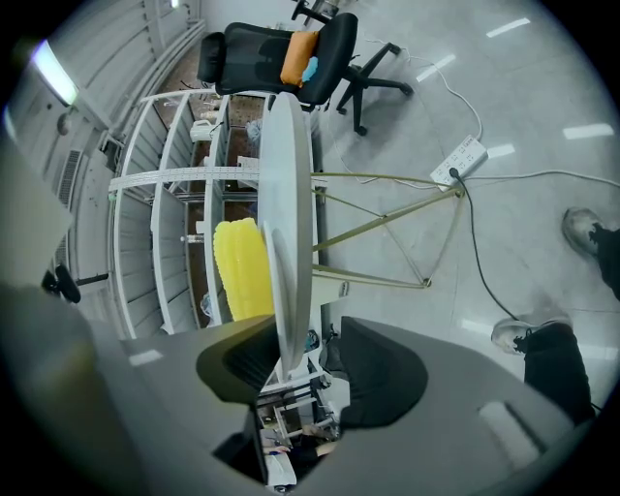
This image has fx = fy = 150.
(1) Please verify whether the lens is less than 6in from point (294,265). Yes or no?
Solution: Yes
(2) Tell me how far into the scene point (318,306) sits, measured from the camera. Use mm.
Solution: Approx. 1236mm
